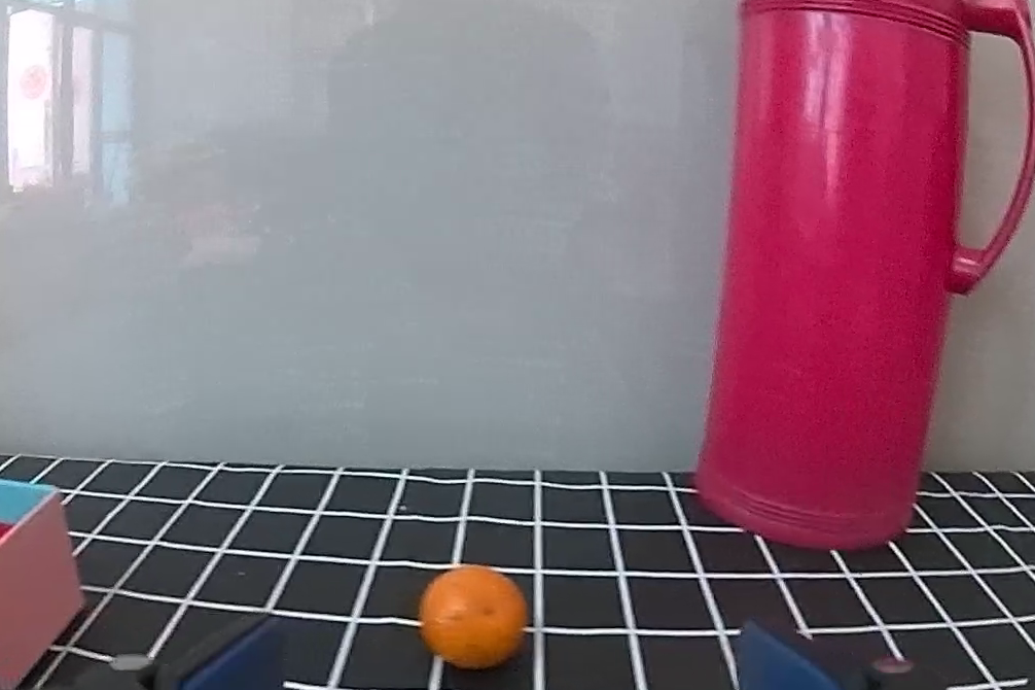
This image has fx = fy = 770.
Question: Does nudging the tall pink thermos flask toward the right edge of the picture mean closing in on the small orange fruit at (x=472, y=613) sideways?
(1) yes
(2) no
Answer: (2)

Question: Suppose the robot spins its wrist half a turn around the camera's viewing axis. Would the small orange fruit at (x=472, y=613) then appear left or right of the tall pink thermos flask?
(1) right
(2) left
Answer: (1)

